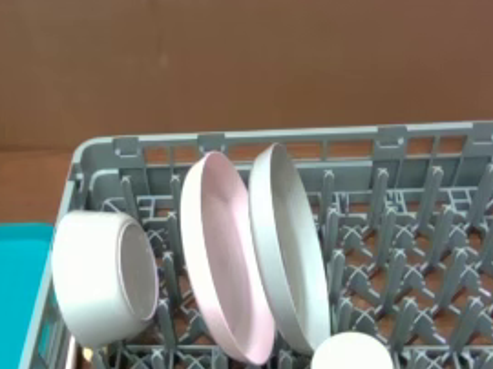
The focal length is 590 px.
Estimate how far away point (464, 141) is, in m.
0.619
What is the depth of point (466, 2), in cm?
60.4
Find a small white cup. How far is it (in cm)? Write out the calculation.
Location: (103, 254)
Edge pixels: (98, 212), (111, 340)
Size in pixels = sqrt((111 - 98)^2 + (340 - 212)^2) = 129 px
Actual size: about 10.1 cm
Depth = focal length * actual size / size in pixels = 590 * 10.1 / 129 = 46.2 cm
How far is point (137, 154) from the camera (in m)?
0.656
